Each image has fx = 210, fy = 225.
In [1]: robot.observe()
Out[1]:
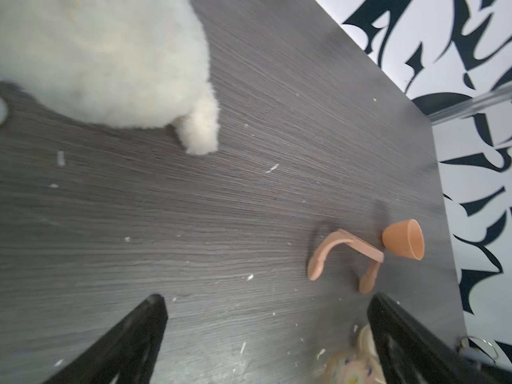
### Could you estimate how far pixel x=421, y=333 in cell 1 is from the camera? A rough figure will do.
Roughly 7 centimetres.

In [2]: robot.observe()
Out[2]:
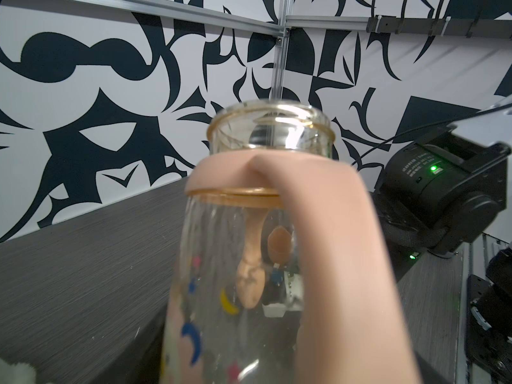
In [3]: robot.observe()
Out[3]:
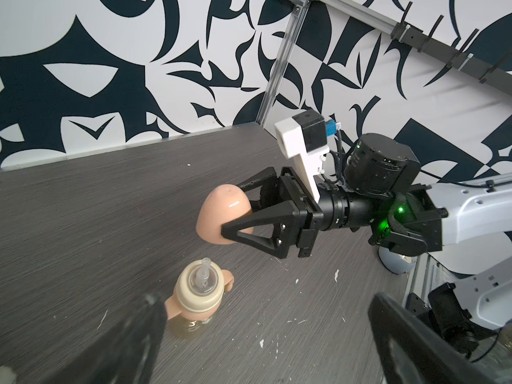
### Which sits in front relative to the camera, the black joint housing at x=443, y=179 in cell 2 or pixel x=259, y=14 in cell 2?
The black joint housing at x=443, y=179 in cell 2.

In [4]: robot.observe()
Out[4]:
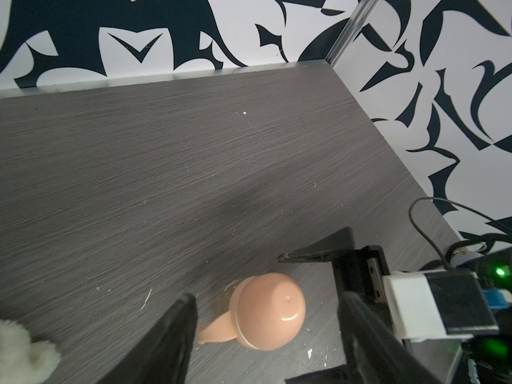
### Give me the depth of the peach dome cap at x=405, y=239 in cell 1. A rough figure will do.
Roughly 34 centimetres.

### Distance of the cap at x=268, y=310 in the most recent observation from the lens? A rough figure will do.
Roughly 19 centimetres.

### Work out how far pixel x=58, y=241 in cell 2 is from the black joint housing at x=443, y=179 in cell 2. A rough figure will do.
Roughly 63 centimetres.

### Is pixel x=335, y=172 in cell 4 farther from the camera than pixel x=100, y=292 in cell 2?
Yes.

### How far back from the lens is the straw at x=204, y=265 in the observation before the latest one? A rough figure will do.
Roughly 27 centimetres.

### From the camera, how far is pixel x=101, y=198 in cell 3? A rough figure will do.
Roughly 44 centimetres.

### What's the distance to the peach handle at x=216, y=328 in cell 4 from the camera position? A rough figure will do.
Roughly 22 centimetres.

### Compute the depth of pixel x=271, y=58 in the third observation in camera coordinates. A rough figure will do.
Roughly 77 centimetres.

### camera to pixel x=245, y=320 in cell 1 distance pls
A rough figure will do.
Roughly 21 centimetres.

